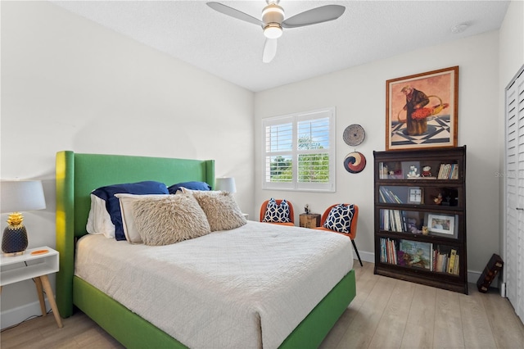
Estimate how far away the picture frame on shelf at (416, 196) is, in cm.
289.8
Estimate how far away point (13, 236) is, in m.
1.896
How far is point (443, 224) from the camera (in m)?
2.756
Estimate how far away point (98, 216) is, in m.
2.303
